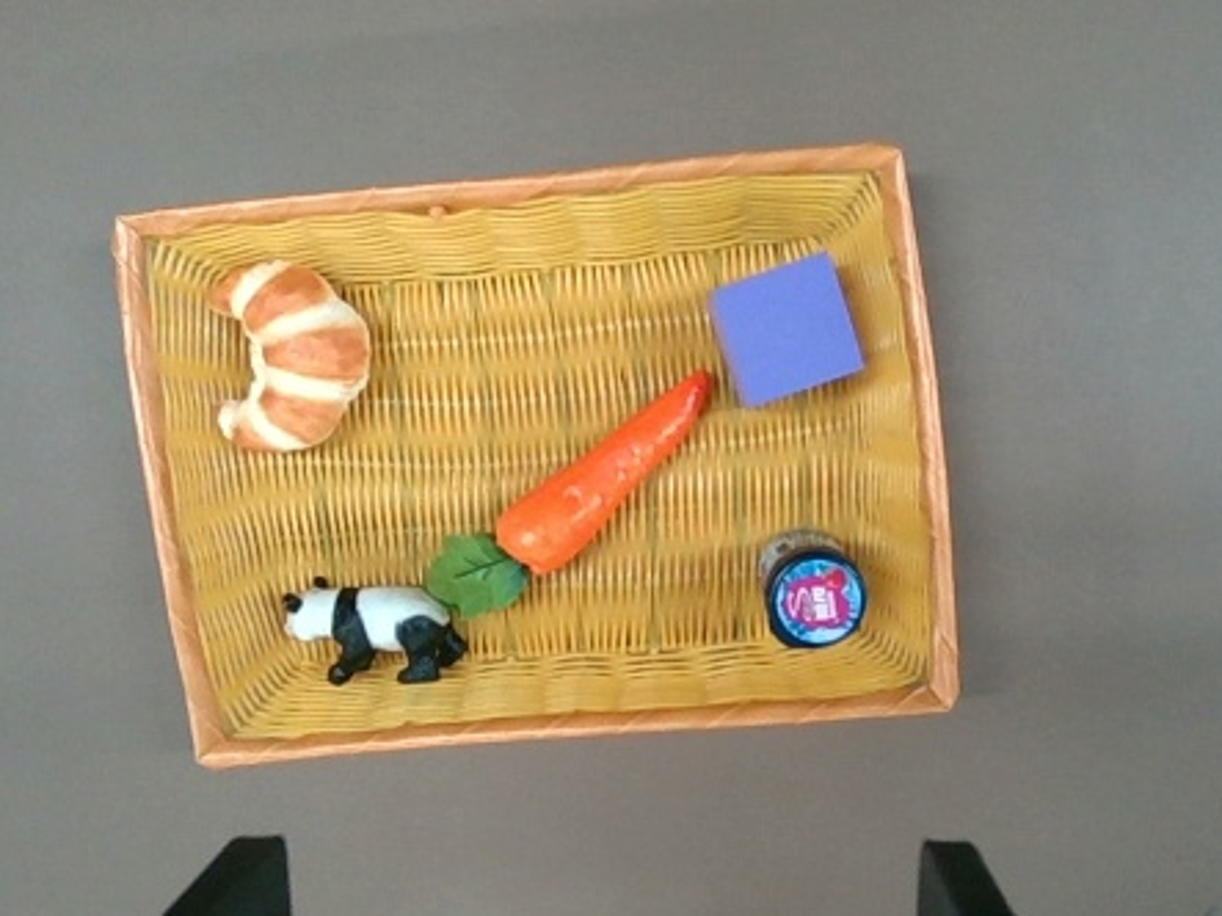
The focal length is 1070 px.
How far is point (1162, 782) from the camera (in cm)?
60.5
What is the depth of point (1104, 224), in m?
0.58
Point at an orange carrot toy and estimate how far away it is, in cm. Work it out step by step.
Location: (481, 572)
Edge pixels: (441, 597), (694, 426)
Apparent size = √((694 - 441)² + (597 - 426)²) = 305 px
Actual size ≈ 16.0 cm
Depth = focal length × actual size / apparent size = 1070 × 16.0 / 305 = 56.1 cm
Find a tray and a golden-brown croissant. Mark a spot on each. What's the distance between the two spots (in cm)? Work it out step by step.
Tray: pixel (531, 307), depth ≈ 58.4 cm
Golden-brown croissant: pixel (304, 329), depth ≈ 53.8 cm
Difference in the image plane ≈ 11.0 cm
Depth difference = 58.4 - 53.8 = 4.6 cm
Distance = √(difference in the image plane² + depth difference²) = √(11.0² + 4.6²) = 11.9 cm
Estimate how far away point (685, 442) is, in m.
0.59
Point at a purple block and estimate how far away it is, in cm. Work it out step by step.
Location: (782, 321)
Edge pixels: (723, 352), (848, 310)
Apparent size = √((848 - 723)² + (352 - 310)²) = 132 px
Actual size ≈ 6.4 cm
Depth = focal length × actual size / apparent size = 1070 × 6.4 / 132 = 51.9 cm
